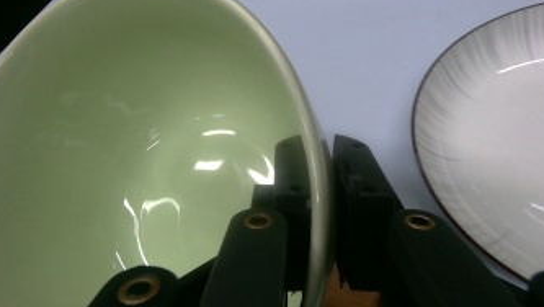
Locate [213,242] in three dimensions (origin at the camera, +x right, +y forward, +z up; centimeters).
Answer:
(-2.7, 16.7, -4.2)

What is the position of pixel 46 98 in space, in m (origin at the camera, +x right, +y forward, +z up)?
(-0.103, 0.164, 0.025)

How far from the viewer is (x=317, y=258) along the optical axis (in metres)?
0.075

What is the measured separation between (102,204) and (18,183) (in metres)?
0.037

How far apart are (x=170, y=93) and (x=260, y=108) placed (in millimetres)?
48

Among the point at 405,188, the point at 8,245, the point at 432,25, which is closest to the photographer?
the point at 8,245

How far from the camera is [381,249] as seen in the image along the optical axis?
0.074 metres

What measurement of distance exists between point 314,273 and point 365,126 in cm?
17.8

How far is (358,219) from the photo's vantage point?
74mm

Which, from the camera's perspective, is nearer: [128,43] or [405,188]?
[128,43]

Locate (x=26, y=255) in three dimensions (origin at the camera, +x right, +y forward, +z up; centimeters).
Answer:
(-11.1, 16.5, -4.6)

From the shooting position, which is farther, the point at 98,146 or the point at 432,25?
the point at 432,25

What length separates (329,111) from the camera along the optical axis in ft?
0.837

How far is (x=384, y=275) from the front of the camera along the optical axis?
7.2 cm

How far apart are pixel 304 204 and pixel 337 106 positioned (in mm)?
187

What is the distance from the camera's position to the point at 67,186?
0.177 metres

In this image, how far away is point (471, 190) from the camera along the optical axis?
0.180 m

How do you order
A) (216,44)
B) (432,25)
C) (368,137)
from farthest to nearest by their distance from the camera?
(432,25)
(368,137)
(216,44)

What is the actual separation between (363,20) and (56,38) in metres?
0.234

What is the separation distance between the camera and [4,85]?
0.150 metres

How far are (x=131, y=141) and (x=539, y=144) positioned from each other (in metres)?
0.216

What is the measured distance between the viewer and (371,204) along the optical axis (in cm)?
7.4

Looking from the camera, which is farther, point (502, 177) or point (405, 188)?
point (405, 188)
